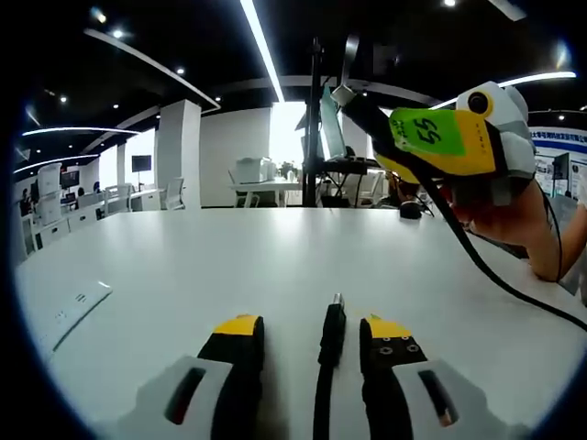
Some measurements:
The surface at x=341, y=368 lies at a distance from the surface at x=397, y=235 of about 0.29 metres.
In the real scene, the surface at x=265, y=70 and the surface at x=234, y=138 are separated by 2.12 metres, point to point.
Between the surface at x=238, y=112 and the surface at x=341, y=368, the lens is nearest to the surface at x=341, y=368.
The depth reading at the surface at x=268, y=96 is 3.96 metres.
